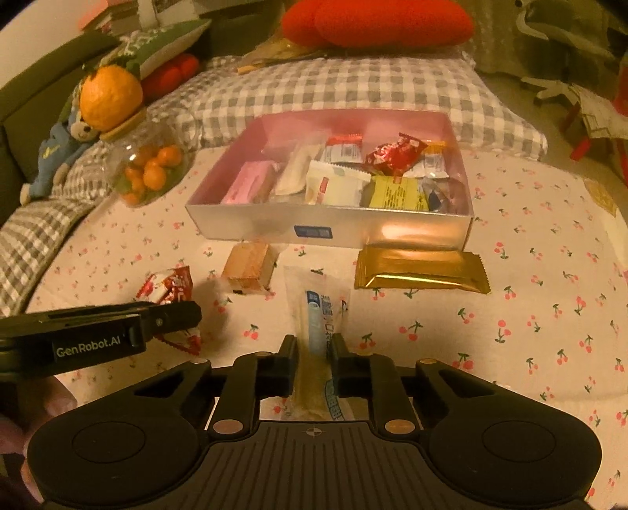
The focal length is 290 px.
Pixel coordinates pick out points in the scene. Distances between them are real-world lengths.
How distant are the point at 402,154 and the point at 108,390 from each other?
0.370 meters

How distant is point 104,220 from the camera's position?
0.393 m

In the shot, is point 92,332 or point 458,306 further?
point 458,306

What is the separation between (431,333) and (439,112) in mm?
269

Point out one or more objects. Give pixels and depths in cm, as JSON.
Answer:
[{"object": "gold bar packet", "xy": [422, 270], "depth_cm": 20.8}, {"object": "tan wafer packet", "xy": [248, 267], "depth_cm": 23.2}]

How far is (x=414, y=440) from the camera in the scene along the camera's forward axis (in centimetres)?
5.3

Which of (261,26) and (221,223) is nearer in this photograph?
(221,223)

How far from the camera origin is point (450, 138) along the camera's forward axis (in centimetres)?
27.5

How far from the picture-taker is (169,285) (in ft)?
0.622

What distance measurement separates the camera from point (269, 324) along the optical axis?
21.8 cm

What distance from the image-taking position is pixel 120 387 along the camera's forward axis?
0.206 meters

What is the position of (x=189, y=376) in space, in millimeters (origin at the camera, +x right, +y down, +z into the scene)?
(-37, 32, 78)

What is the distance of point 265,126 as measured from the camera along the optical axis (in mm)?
377

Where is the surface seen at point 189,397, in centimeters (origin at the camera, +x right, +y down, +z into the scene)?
(-3.3, 3.3, 6.7)

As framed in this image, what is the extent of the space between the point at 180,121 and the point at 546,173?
1.820 feet

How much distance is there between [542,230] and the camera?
0.729ft

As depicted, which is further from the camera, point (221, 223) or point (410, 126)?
point (410, 126)

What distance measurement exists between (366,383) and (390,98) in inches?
14.27
